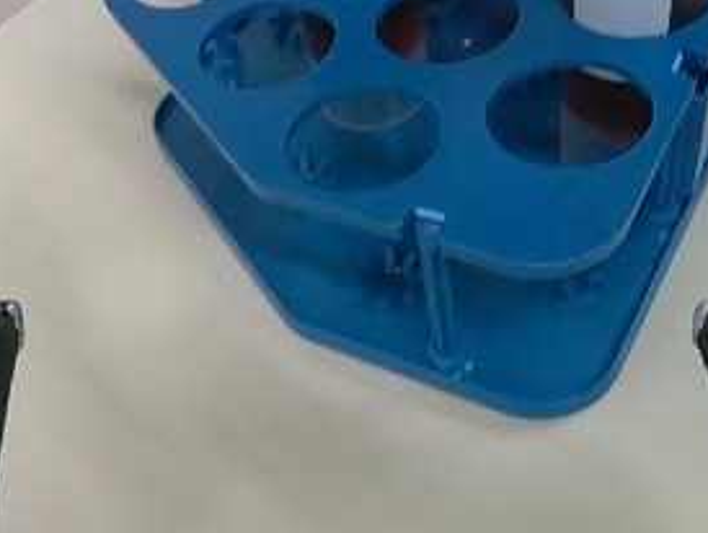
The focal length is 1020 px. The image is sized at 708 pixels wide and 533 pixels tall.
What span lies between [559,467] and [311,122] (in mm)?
81

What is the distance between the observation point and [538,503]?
19.0 centimetres

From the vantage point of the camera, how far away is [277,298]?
213 mm

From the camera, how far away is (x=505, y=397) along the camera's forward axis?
0.193 meters

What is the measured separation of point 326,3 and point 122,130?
8.6 centimetres

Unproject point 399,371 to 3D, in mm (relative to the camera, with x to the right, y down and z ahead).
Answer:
(9, 21, 203)

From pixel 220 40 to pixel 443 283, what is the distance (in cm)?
7.6

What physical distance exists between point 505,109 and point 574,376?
5.2cm

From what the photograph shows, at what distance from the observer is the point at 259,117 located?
0.642ft

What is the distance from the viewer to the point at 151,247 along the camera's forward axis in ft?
0.812

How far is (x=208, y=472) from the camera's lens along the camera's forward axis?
0.205 meters

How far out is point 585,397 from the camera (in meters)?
0.194

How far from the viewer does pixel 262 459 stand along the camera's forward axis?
205mm

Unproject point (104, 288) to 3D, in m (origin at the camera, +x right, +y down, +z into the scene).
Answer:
(-0.060, 0.005, 0.241)

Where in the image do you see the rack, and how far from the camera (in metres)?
[487,184], 0.175 metres
